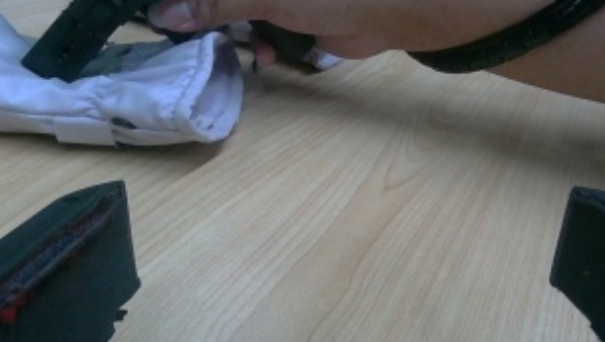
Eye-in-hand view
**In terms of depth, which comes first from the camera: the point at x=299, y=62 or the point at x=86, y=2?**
point at x=86, y=2

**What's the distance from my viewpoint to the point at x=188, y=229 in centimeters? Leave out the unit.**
17.7

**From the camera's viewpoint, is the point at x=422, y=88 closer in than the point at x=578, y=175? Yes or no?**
No

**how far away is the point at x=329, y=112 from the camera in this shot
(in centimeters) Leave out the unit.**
27.4

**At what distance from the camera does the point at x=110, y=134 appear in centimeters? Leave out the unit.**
20.3

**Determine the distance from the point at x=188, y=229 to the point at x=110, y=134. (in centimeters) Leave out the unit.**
6.5

